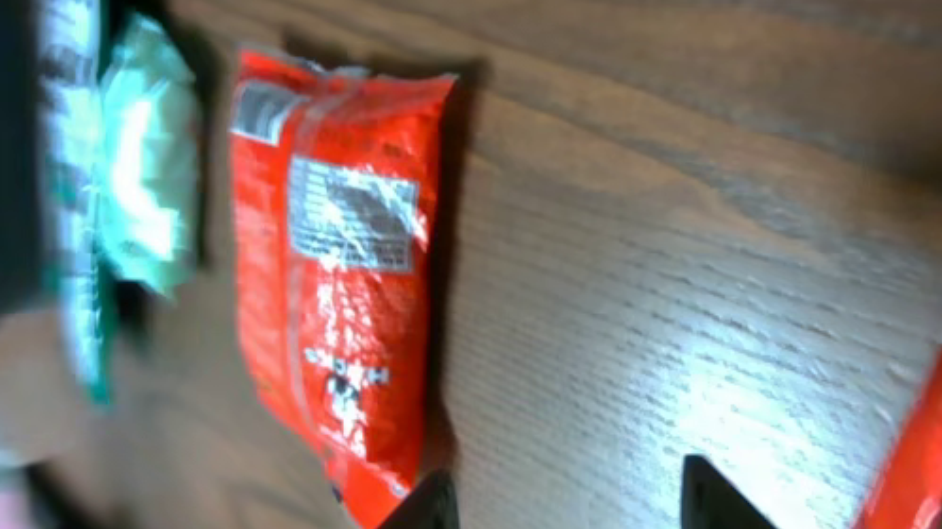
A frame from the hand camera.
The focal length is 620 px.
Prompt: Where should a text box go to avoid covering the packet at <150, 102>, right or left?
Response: right

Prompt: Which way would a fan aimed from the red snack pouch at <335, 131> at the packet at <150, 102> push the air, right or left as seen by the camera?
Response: left

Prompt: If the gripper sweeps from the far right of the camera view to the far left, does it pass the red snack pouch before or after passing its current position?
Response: after

